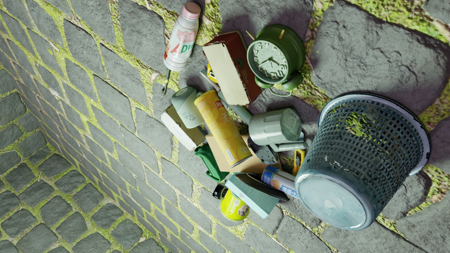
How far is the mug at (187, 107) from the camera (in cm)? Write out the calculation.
Edges: (180, 89), (197, 126)
Actual size parallel to the image plane ≈ 12.3 cm
Size in the image = √((197 − 180)² + (126 − 89)²) = 41 px
Focal length ≈ 320 px
Depth = focal length × actual size ÷ size in the image = 320 × 12.3 ÷ 41 = 96.0 cm
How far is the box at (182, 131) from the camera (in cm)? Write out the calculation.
Edges: (164, 110), (200, 144)
Actual size parallel to the image plane ≈ 17.2 cm
Size in the image = √((200 − 164)² + (144 − 110)²) = 50 px
Depth = focal length × actual size ÷ size in the image = 320 × 17.2 ÷ 50 = 110.1 cm
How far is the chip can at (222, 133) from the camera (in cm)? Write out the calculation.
Edges: (203, 93), (242, 161)
Actual size parallel to the image plane ≈ 21.8 cm
Size in the image = √((242 − 203)² + (161 − 93)²) = 78 px
Depth = focal length × actual size ÷ size in the image = 320 × 21.8 ÷ 78 = 89.4 cm
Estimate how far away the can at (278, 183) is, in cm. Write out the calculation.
Edges: (261, 179), (297, 196)
Actual size parallel to the image plane ≈ 11.2 cm
Size in the image = √((297 − 261)² + (196 − 179)²) = 40 px
Depth = focal length × actual size ÷ size in the image = 320 × 11.2 ÷ 40 = 89.6 cm
